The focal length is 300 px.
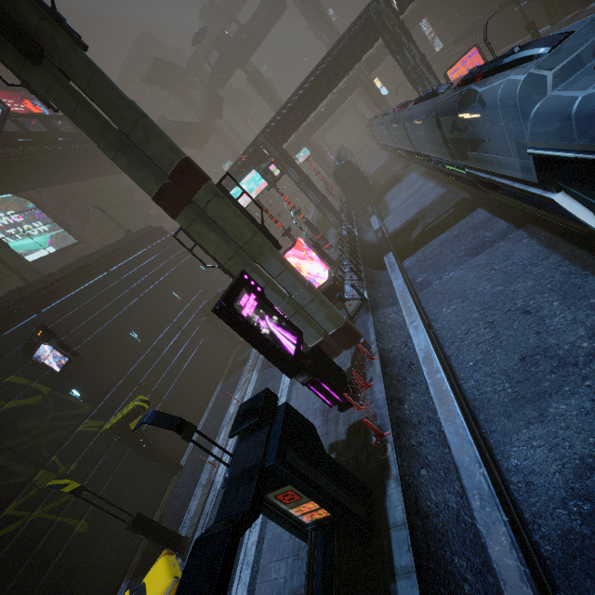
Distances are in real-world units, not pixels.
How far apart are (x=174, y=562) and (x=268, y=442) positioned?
690cm

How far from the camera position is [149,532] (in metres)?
11.3

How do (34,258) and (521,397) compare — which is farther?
(34,258)

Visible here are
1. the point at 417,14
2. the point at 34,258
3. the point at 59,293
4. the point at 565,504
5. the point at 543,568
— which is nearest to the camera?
the point at 543,568

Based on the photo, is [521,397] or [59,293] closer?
[521,397]

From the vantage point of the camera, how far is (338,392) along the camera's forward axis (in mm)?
10344

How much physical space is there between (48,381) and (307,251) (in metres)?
16.8

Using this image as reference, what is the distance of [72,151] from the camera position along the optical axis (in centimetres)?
2855

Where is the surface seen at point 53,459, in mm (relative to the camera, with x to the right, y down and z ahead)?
(-11568, 7690, 14102)

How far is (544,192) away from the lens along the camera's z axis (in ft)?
27.4

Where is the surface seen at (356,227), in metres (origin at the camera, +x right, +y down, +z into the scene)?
(5.50, -6.54, 27.72)

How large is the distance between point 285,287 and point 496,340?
7.78 meters

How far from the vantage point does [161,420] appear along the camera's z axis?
6.74 meters

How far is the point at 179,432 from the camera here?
6.69 metres

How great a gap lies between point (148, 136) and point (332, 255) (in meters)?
18.6

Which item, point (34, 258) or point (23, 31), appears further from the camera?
point (34, 258)

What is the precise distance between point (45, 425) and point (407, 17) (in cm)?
6436

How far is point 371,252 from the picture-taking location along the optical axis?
22.4 m

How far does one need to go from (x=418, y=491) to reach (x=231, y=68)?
70.3 meters

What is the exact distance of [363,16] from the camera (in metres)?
23.5

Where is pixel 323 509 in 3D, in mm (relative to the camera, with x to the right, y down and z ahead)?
(590, 4707, 6621)

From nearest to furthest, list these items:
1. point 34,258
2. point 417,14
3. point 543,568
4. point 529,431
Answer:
point 543,568 → point 529,431 → point 34,258 → point 417,14

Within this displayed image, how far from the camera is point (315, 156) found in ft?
185
